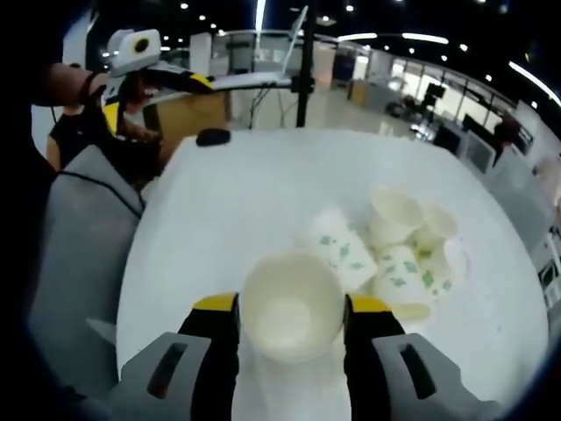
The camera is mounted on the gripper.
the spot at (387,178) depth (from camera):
38.9 cm
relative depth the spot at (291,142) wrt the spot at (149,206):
19.2 cm
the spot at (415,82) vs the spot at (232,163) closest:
the spot at (232,163)
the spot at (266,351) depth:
8.0 cm
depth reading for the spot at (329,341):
8.3 cm
